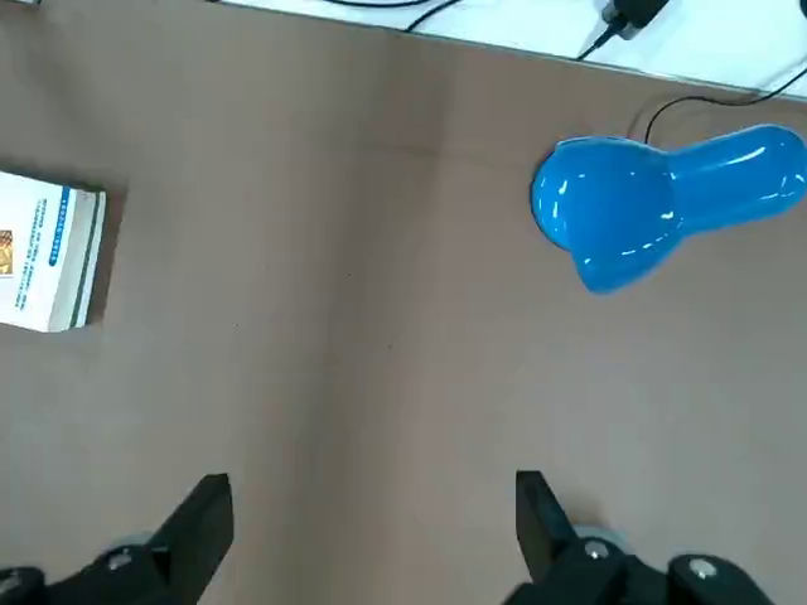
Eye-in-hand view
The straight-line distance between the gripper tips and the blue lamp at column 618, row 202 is 22.6cm.
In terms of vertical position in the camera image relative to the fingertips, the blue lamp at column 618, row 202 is further up.
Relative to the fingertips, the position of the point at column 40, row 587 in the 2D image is lower.
